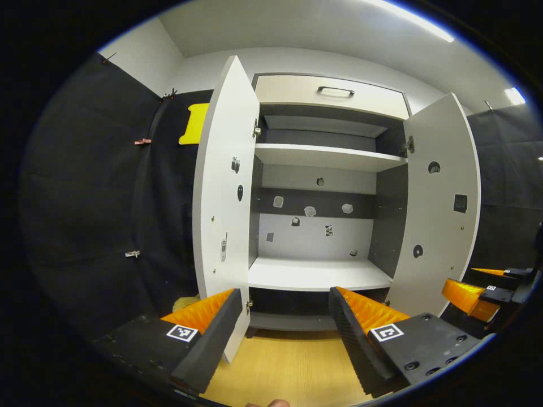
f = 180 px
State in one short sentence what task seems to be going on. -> A gripper seems to be working with an open cabinet, perhaps opening or closing its doors.
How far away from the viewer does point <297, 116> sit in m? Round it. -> Looks like 0.55 metres.
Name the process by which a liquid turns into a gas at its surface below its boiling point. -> Evaporation
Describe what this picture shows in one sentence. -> A wide-angle view shows an open white and grey cabinet with empty shelves and a closed drawer at the top, with black and orange gripper fingers in front and dark cloth hung on the sides.
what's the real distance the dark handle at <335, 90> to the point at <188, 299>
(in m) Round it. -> approx 1.09 metres
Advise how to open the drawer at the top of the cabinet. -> Grip the handle and pull straight out.
